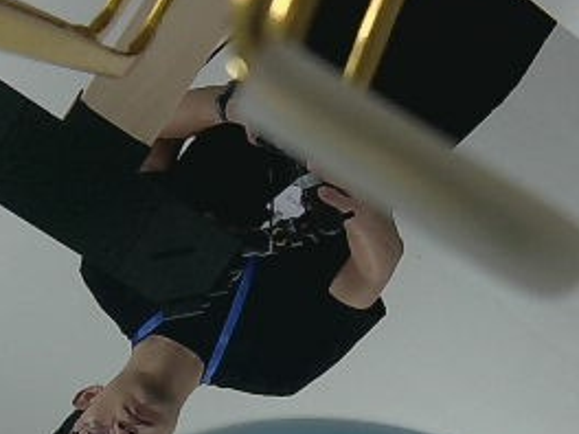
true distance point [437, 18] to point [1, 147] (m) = 0.76
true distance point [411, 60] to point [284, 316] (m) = 0.46
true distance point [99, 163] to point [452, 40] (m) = 0.68
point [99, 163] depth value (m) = 1.15
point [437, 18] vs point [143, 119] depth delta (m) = 0.46
